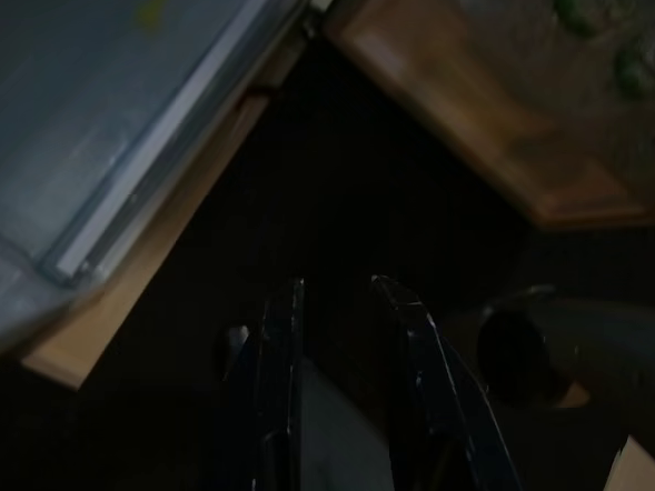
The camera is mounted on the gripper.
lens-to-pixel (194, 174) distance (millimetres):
638
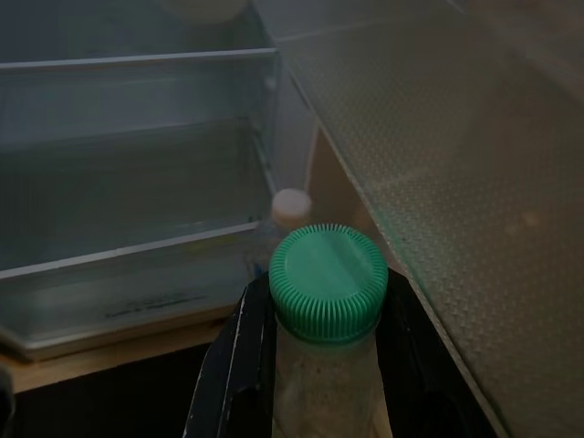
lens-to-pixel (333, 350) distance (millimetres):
88
